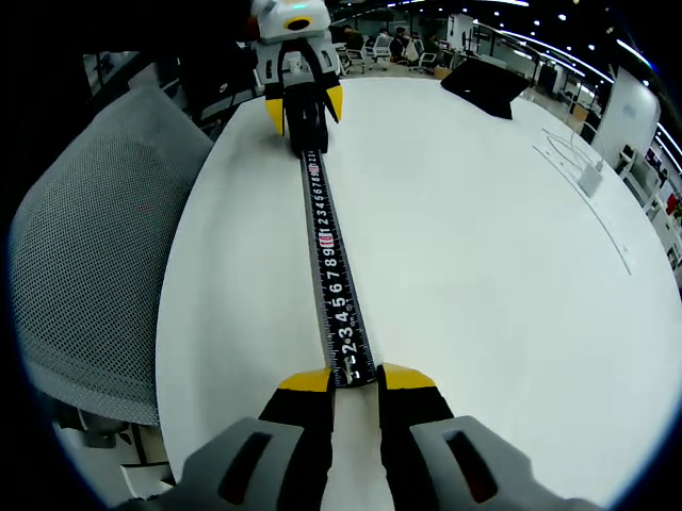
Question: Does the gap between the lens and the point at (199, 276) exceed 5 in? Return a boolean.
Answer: true

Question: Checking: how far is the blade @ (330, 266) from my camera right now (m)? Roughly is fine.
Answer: 0.15 m

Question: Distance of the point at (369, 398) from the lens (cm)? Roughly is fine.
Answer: 12 cm

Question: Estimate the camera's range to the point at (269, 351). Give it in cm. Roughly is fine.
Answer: 14 cm

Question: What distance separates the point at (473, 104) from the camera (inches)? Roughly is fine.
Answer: 15 in

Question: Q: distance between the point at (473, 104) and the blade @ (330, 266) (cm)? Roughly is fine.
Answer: 54 cm

